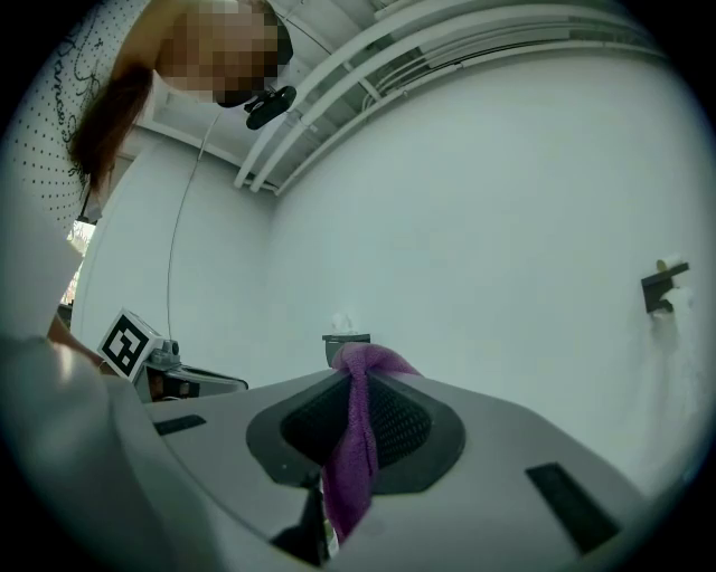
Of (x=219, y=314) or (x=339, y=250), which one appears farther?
(x=219, y=314)

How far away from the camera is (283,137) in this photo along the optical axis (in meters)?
1.184

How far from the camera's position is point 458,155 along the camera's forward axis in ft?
1.714

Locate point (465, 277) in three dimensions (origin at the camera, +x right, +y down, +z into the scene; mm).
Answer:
(327, -30, 469)

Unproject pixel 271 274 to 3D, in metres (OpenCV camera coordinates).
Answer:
(-0.763, -0.113, 1.358)

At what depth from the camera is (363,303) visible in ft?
2.309

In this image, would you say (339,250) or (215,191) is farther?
(215,191)

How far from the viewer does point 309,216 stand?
112.4cm

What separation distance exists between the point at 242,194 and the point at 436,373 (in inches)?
82.94

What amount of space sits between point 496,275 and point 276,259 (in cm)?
144.3

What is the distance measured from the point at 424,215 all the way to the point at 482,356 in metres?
0.520

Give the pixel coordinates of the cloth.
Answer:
(358, 431)

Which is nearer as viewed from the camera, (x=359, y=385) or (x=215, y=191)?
(x=359, y=385)

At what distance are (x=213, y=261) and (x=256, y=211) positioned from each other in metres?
0.700

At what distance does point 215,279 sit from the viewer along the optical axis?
1140 mm

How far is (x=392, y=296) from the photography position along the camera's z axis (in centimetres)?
62.3

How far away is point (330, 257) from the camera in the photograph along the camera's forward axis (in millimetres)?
889

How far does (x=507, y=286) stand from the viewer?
1.278 ft
